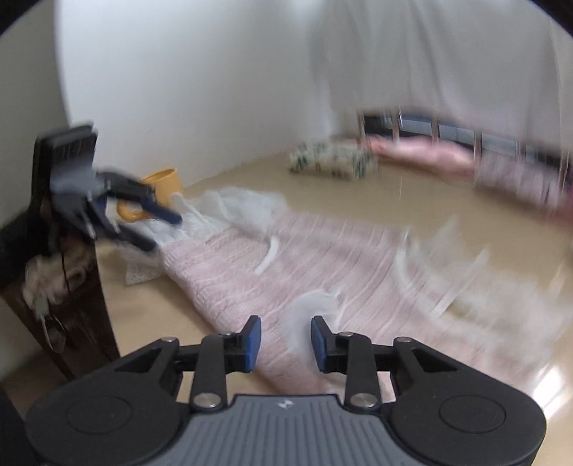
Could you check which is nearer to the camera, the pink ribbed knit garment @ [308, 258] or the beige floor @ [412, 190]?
the pink ribbed knit garment
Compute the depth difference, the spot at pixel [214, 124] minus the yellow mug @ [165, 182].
17 cm
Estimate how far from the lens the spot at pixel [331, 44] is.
63 cm
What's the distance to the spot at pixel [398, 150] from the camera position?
65 cm
